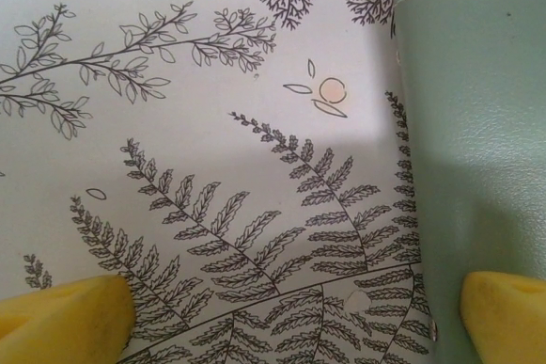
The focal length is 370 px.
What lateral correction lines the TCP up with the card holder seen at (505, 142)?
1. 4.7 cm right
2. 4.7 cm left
1. 4.7 cm right

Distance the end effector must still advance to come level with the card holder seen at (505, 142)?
1.1 cm.

